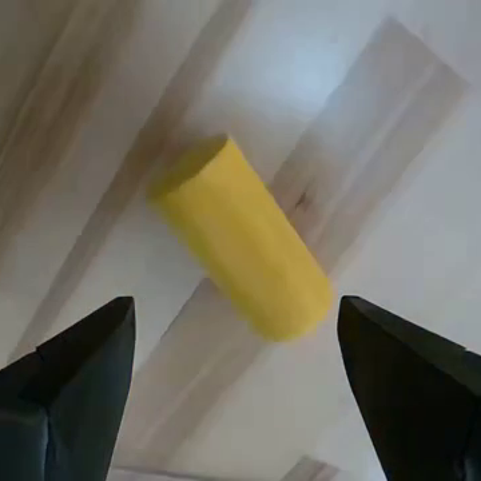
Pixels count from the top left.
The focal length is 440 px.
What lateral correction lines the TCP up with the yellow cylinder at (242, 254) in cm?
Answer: 0.3cm to the right
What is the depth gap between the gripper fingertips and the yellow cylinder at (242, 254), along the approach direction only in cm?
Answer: 1.7cm
